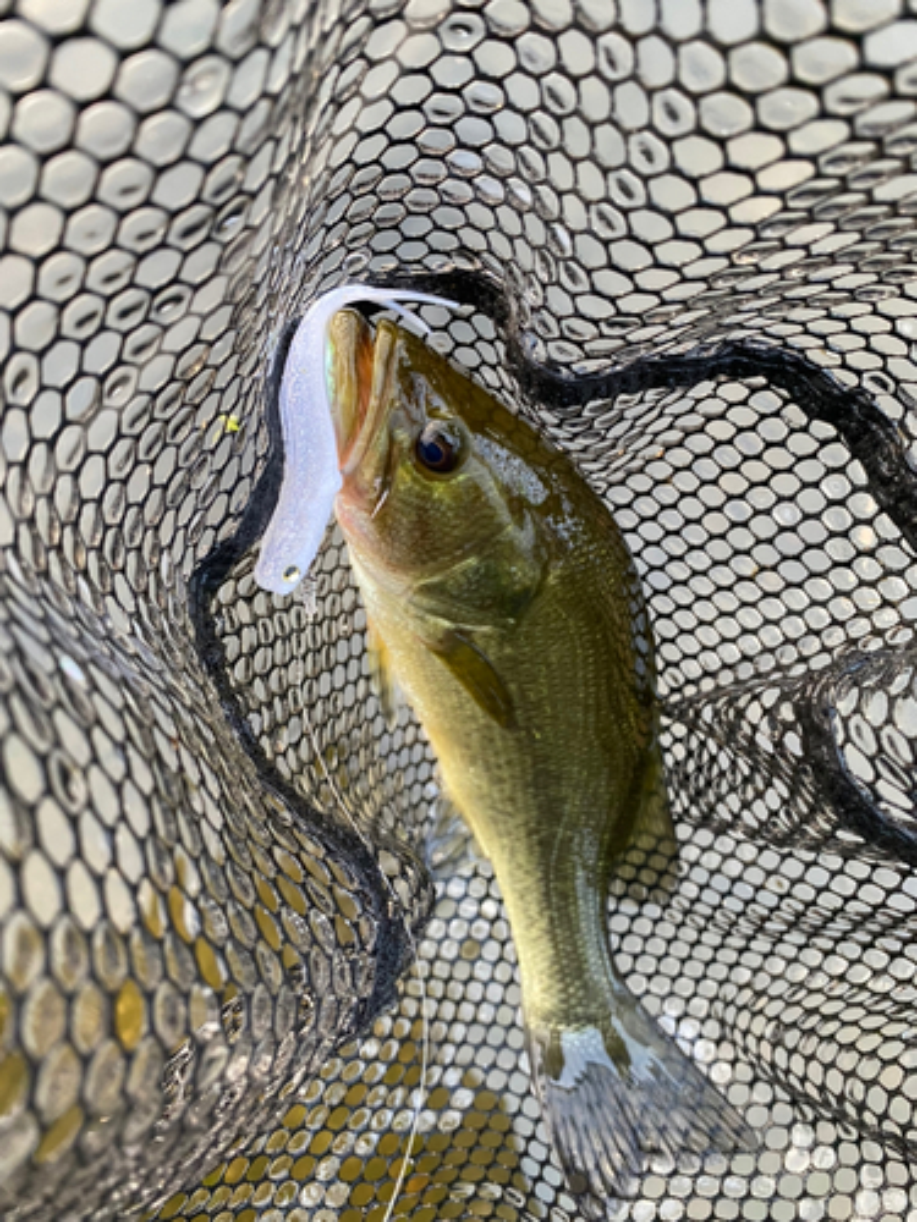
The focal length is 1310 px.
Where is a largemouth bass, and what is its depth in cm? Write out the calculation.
Pixel: (526, 722)
Endpoints: (409, 333), (629, 1191)
Size in pixels = √((629 - 409)² + (1191 - 333)²) = 886 px
Physical size ≈ 28.2 cm
Distance = focal length · physical size / size in pixels = 1310 · 28.2 / 886 = 41.7 cm
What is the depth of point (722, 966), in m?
0.507
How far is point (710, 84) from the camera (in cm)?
34.4
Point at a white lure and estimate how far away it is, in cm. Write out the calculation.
Pixel: (311, 438)
Endpoints: (272, 592), (353, 284)
Size in pixels = √((353 - 272)² + (592 - 284)²) = 318 px
Physical size ≈ 9.3 cm
Distance = focal length · physical size / size in pixels = 1310 · 9.3 / 318 = 38.3 cm
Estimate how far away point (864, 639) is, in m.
0.455
